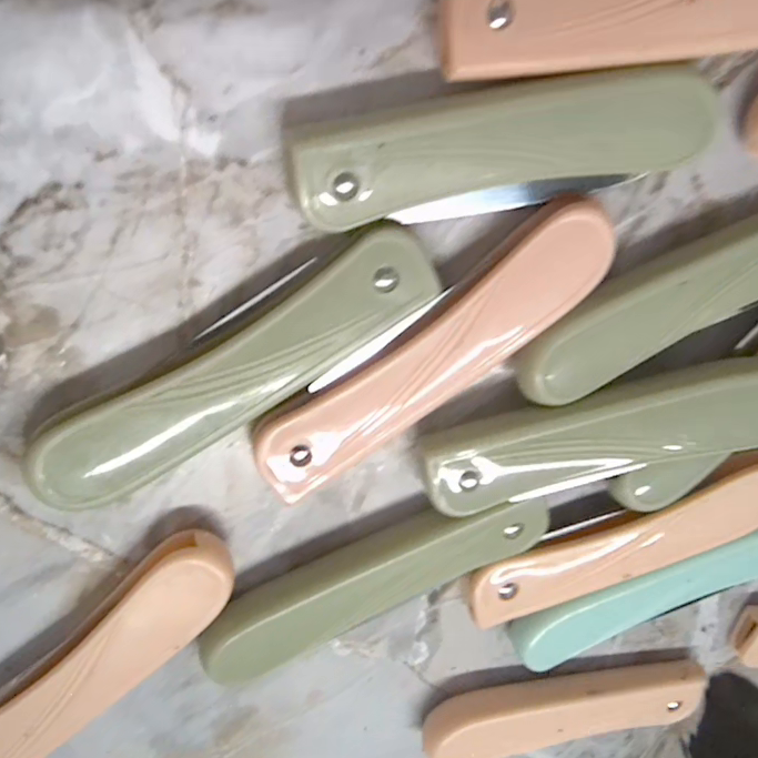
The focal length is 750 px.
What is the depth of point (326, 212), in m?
0.154
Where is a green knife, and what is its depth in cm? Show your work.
Pixel: (403, 561)
Edges: (201, 658), (526, 503)
Apparent span = sqrt((526 - 201)^2 + (658 - 503)^2) = 360 px
Actual span: about 9.1 cm
Distance from the camera = focal length * actual span / apparent span = 750 * 9.1 / 360 = 19.0 cm
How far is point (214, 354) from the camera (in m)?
0.159
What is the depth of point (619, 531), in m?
0.210
